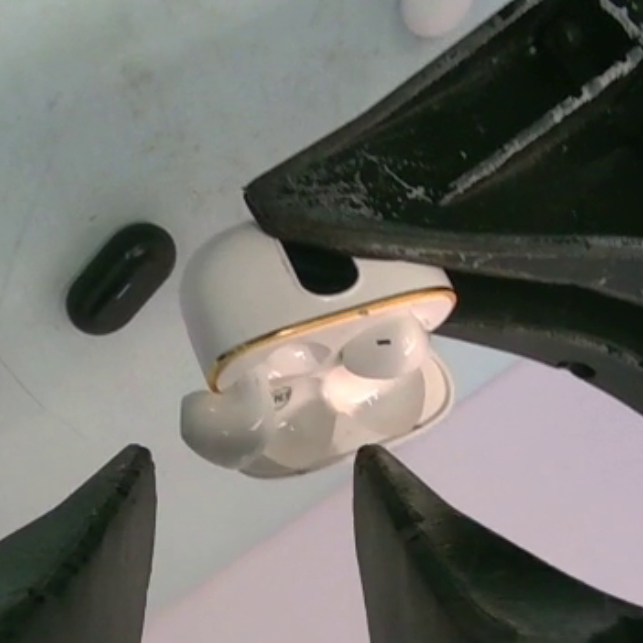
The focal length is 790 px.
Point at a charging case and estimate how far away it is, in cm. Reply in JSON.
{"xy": [283, 301], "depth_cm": 14.8}
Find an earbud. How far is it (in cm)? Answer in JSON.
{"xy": [385, 352], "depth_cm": 15.4}
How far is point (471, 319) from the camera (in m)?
0.17
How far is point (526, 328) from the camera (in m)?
0.18
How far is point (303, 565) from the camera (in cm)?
84.4
